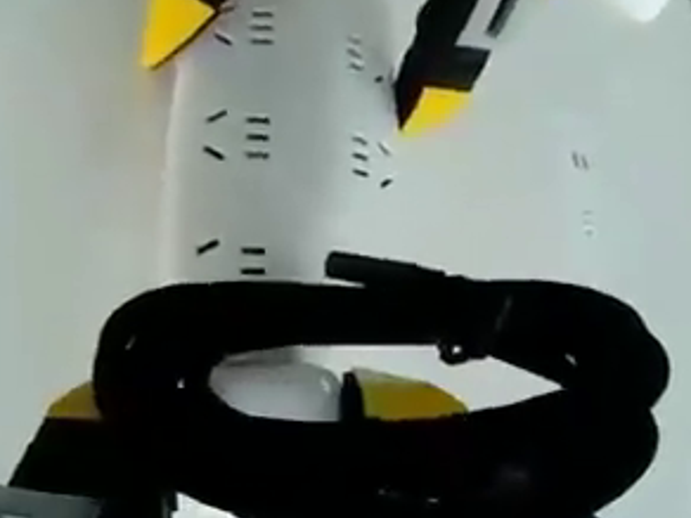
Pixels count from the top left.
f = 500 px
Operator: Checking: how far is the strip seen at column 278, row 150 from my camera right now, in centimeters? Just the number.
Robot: 17.0
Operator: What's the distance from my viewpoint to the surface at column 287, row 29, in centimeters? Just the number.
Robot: 18.0
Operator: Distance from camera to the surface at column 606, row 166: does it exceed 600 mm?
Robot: nope
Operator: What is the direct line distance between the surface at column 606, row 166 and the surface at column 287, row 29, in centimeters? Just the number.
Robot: 28.1
